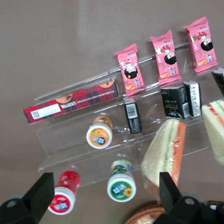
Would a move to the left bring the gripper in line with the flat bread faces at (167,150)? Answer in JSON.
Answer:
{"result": false}
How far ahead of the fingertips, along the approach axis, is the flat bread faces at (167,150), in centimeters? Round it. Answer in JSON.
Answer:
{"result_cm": 19}
